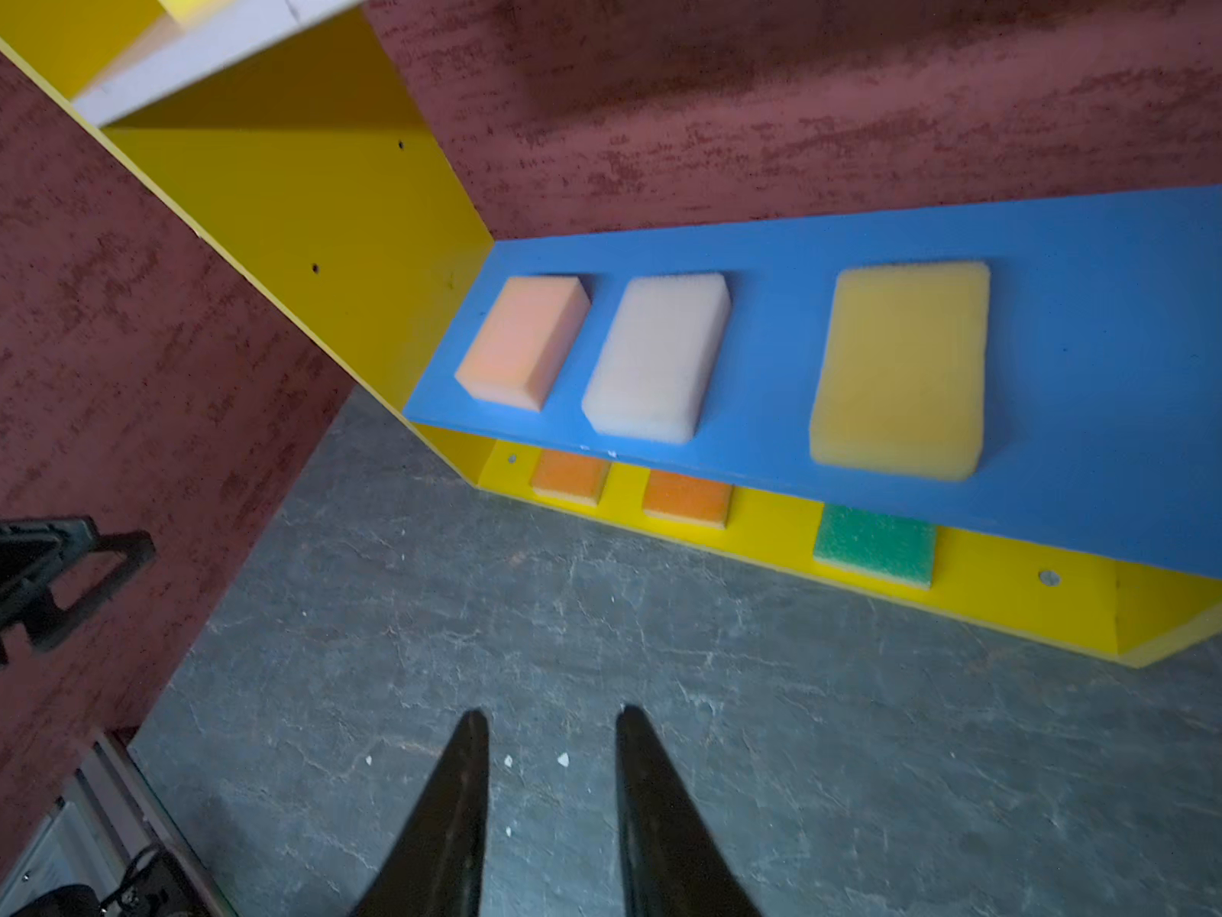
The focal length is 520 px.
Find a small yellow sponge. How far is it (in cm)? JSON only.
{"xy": [901, 387], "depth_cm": 25.4}
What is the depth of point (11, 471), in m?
0.54
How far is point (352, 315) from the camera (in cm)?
40.8
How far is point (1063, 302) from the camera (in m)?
0.27
